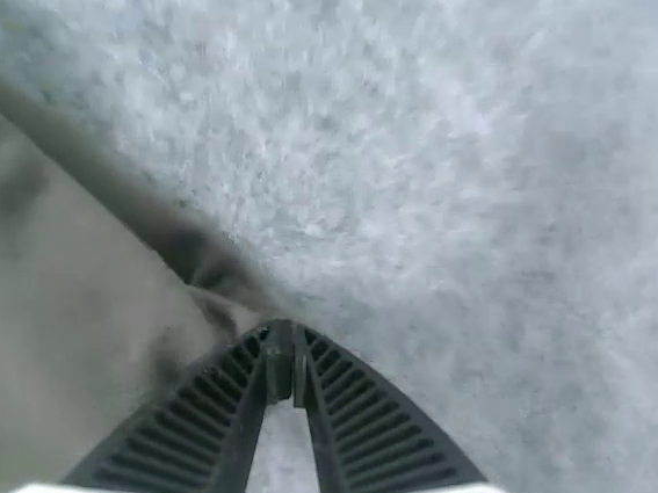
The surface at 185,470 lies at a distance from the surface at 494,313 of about one hundred four millimetres.
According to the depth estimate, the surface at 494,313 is one hundred fifty-seven millimetres from the camera.
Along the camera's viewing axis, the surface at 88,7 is one hundred thirty-two millimetres out.
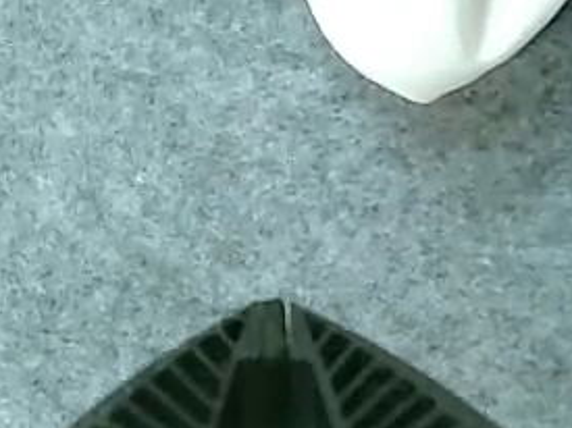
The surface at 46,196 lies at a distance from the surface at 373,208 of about eighty-six millimetres.
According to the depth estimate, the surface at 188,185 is two hundred twenty-three millimetres from the camera.
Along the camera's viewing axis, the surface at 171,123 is two hundred twenty-three millimetres out.
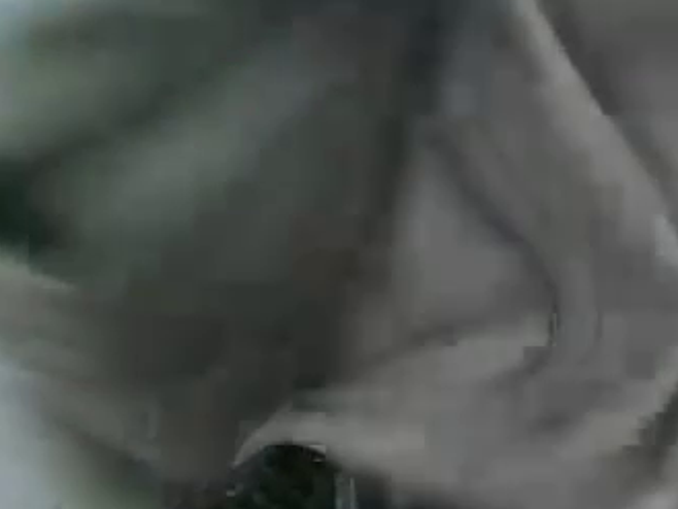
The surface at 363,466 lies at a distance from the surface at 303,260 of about thirty-five millimetres.
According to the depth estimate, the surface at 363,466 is one hundred twenty millimetres from the camera.
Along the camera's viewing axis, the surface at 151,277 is one hundred forty-two millimetres out.
